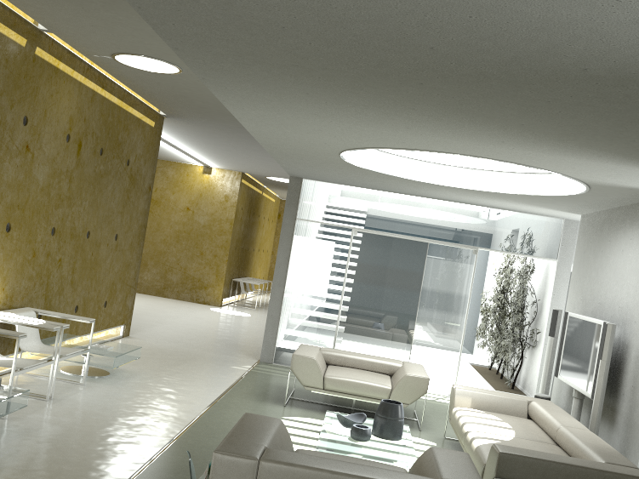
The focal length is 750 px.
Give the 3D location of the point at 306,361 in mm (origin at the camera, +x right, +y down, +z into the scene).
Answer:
(-137, 1296, 8004)

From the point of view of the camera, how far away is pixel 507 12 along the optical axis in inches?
114

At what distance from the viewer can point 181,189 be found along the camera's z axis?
18205 millimetres

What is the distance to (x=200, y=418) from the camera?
272 inches

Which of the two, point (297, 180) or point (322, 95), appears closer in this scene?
point (322, 95)

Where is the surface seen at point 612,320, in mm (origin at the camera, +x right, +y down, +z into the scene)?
(3042, 842, 7884)

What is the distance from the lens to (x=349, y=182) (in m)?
10.4

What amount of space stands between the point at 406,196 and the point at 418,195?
0.60 feet

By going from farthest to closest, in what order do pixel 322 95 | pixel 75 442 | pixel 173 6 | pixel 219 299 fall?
pixel 219 299
pixel 75 442
pixel 322 95
pixel 173 6

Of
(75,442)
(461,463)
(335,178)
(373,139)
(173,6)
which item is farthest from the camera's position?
(335,178)

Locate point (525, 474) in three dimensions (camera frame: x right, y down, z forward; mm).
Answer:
(1360, 1552, 4976)

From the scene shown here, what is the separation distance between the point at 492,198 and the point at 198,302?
33.4 ft

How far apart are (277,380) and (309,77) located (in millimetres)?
5706

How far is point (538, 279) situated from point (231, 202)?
28.4 ft

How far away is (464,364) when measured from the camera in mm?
14540

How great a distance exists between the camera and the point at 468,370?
522 inches

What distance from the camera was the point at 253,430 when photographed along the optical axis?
4.43 m

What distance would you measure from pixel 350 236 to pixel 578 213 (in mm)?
3072

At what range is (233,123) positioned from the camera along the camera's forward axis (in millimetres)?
10783

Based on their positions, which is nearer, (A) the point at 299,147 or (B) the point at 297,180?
(A) the point at 299,147

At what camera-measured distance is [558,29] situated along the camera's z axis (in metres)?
3.00

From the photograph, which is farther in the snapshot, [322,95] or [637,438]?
[637,438]

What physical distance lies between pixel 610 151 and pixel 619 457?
85.6 inches
